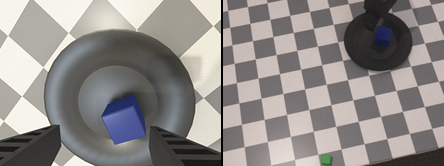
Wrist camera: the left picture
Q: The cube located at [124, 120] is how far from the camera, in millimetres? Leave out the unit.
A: 143
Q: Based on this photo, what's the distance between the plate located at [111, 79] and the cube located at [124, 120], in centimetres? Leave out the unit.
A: 5.4
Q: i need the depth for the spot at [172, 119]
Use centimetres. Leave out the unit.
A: 16.3
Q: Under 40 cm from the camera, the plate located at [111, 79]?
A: Yes
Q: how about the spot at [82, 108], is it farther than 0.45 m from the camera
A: No
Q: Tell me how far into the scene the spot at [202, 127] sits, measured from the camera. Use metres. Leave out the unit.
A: 0.170
